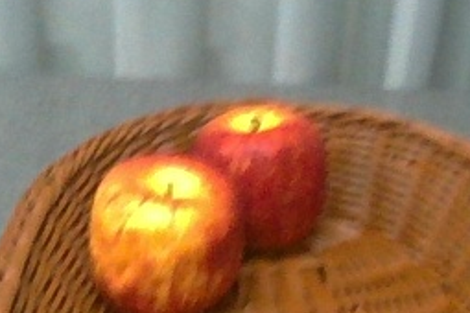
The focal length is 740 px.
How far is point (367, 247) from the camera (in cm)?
38.9
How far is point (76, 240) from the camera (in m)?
0.33
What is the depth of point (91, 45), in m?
0.68
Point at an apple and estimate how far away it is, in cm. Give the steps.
Location: (166, 225)
Opposite edges: (89, 240), (244, 240)
Span in the image = 244 - 89 = 155 px
Physical span ≈ 6.5 cm
Depth = focal length * physical span / span in the image = 740 * 6.5 / 155 = 31.0 cm
